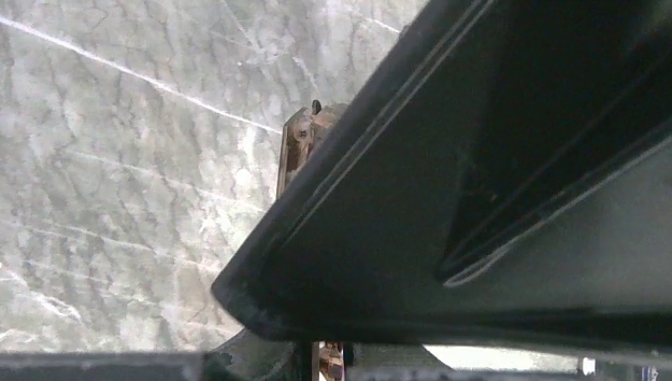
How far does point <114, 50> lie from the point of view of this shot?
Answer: ~8 inches
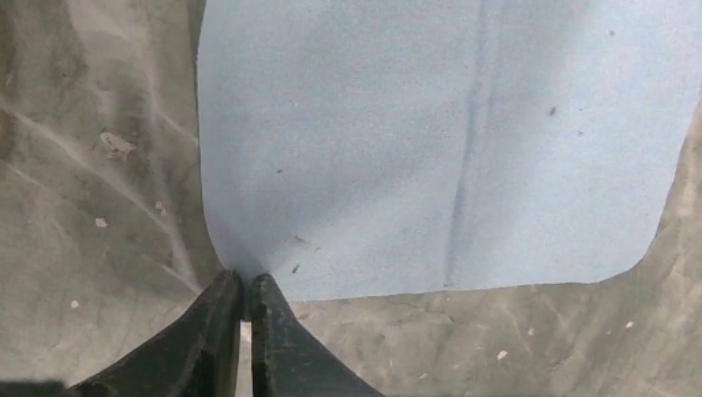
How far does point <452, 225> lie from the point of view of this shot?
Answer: ~6 inches
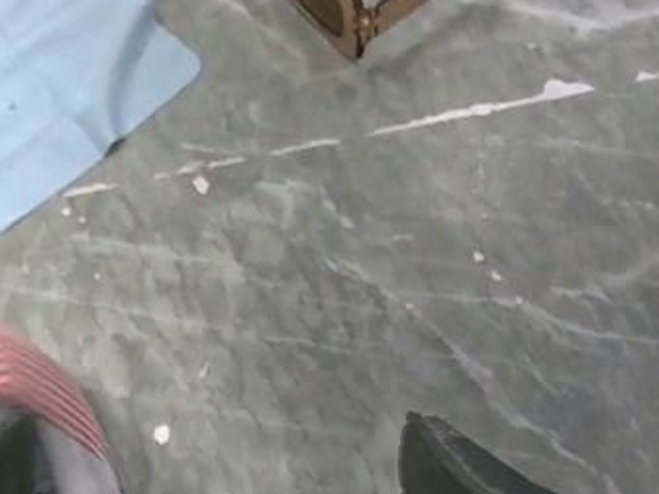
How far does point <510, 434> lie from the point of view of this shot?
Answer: ~13 inches
